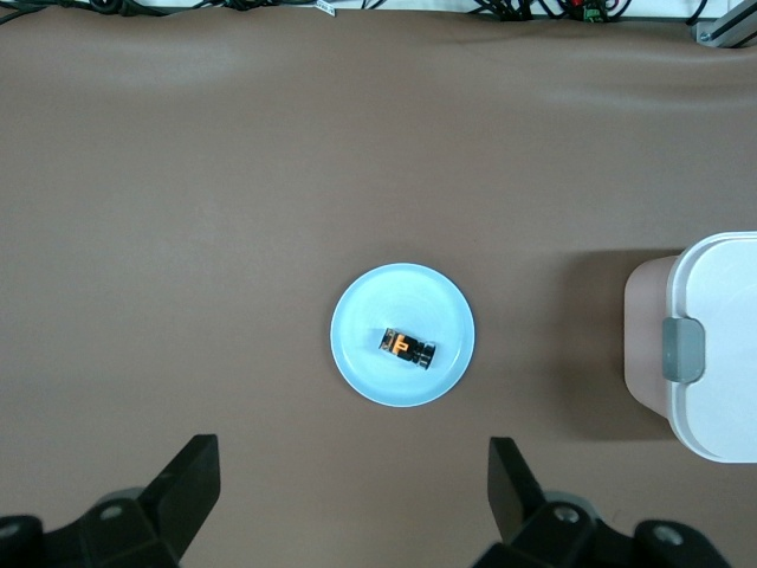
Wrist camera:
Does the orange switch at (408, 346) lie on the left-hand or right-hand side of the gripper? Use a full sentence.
The lateral correction needed for the orange switch at (408, 346) is to the right.
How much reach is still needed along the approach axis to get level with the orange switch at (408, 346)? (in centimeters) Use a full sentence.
To be level with the orange switch at (408, 346), the gripper must still advance 40.2 cm.
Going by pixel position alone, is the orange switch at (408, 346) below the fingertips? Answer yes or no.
No.
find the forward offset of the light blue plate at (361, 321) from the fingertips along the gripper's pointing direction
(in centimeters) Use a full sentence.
Along the tool axis, the light blue plate at (361, 321) sits beyond the tool tip by 44.0 cm.
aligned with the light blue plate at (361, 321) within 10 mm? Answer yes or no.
No.
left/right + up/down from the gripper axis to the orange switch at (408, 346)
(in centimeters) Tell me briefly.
Move 4.2 cm to the right and 4.4 cm down.
